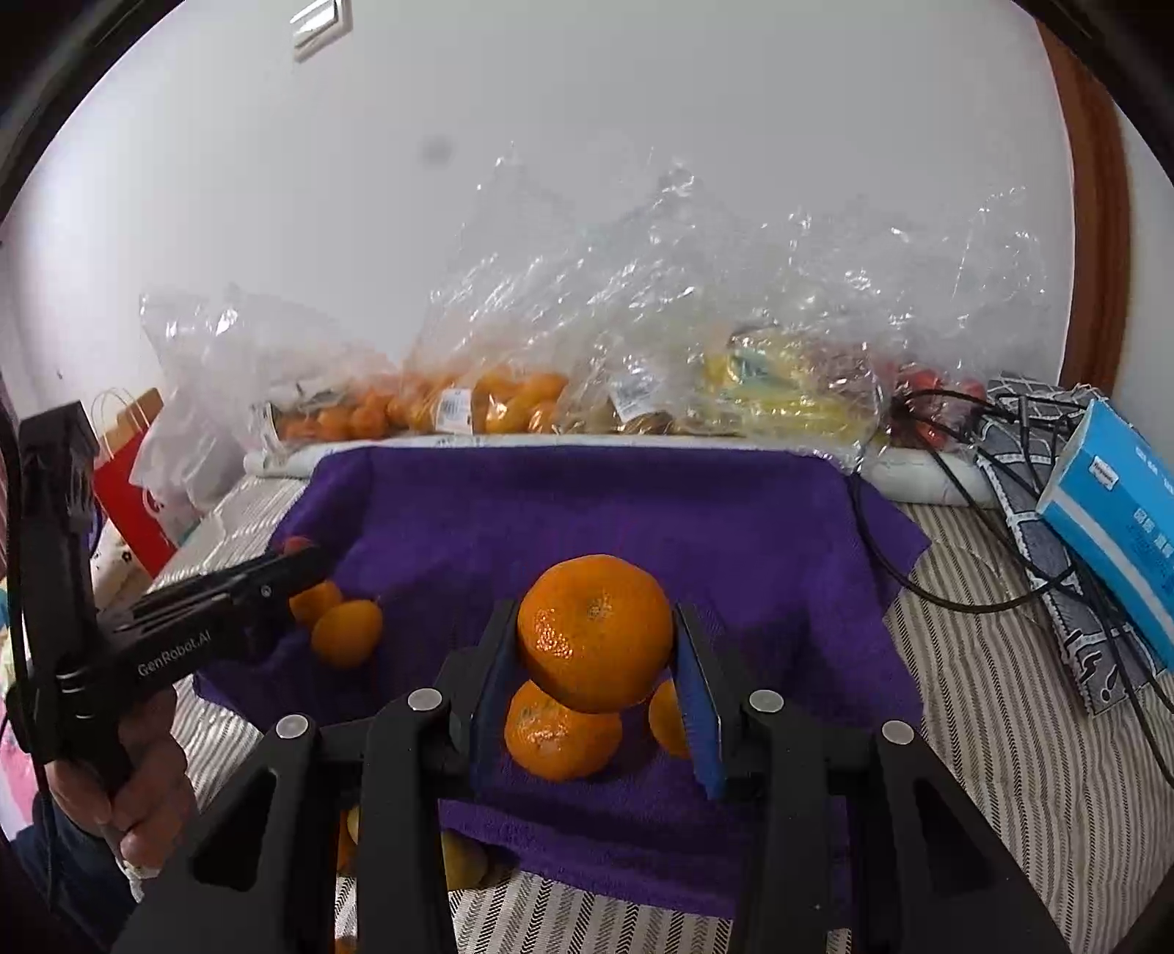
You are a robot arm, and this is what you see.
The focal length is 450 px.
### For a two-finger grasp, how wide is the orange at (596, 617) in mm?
Around 37 millimetres, I'd say.

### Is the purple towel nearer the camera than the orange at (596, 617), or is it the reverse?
the orange

